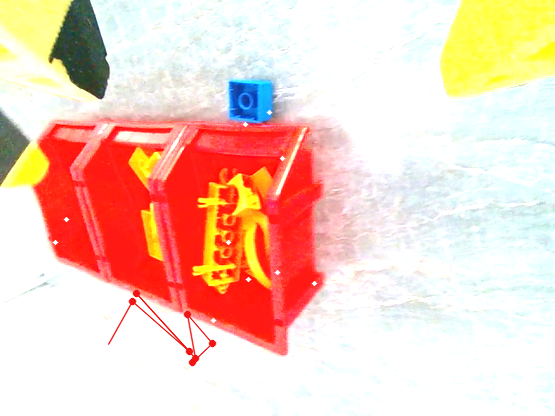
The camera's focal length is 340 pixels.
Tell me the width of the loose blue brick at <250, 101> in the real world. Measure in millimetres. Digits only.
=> 37
